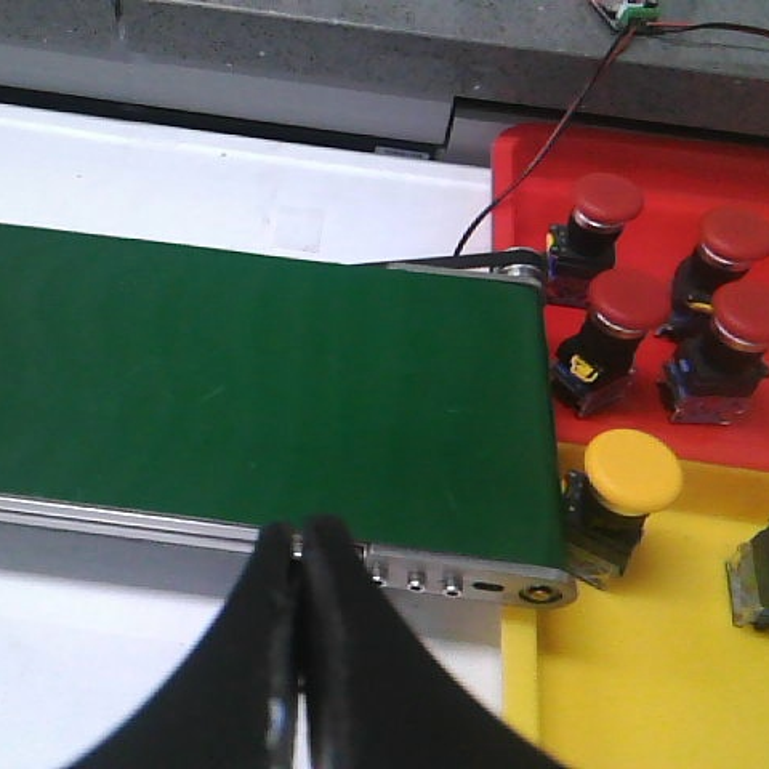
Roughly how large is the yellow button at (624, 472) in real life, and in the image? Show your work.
Real size ≈ 3.7 cm
Edges: (585, 472), (681, 472)
Size in pixels = 681 − 585 = 96 px
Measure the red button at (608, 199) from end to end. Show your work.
Real size ≈ 3.5 cm
Edges: (575, 199), (643, 199)
Size in pixels = 643 − 575 = 68 px
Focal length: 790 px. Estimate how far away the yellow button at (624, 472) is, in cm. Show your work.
Distance = focal length × real size / size in pixels = 790 × 3.7 / 96 = 30.4 cm
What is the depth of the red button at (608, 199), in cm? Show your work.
Distance = focal length × real size / size in pixels = 790 × 3.5 / 68 = 40.7 cm
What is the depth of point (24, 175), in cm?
53.3
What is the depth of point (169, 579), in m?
0.36
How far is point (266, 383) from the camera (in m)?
0.34
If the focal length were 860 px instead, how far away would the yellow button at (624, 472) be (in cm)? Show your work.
Distance = focal length × real size / size in pixels = 860 × 3.7 / 96 = 33.1 cm
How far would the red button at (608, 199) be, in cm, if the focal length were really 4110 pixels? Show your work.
Distance = focal length × real size / size in pixels = 4110 × 3.5 / 68 = 211.5 cm
